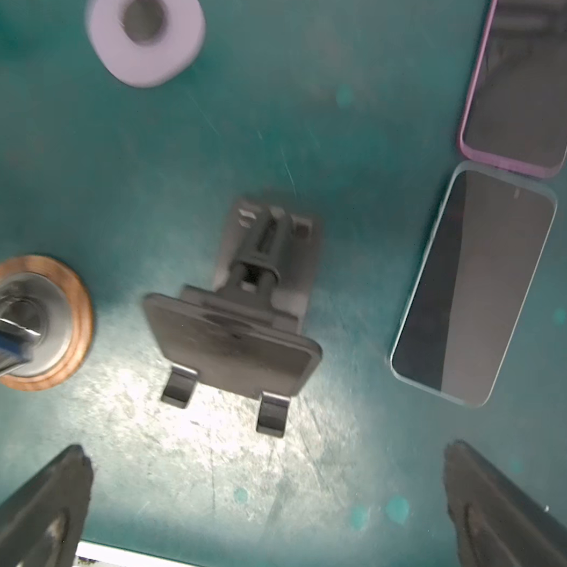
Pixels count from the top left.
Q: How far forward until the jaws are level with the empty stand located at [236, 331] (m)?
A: 0.050
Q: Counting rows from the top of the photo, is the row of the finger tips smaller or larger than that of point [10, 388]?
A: larger
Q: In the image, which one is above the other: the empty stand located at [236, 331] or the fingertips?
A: the empty stand located at [236, 331]
